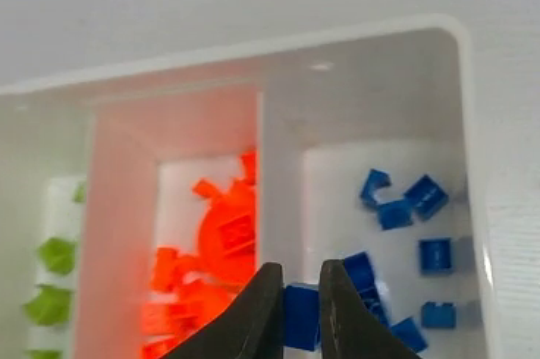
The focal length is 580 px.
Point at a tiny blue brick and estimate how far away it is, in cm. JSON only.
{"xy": [427, 198], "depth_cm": 27.7}
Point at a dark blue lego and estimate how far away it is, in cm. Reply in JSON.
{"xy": [433, 249], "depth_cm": 27.1}
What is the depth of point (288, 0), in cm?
34.4
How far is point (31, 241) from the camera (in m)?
0.34
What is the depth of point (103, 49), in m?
0.37
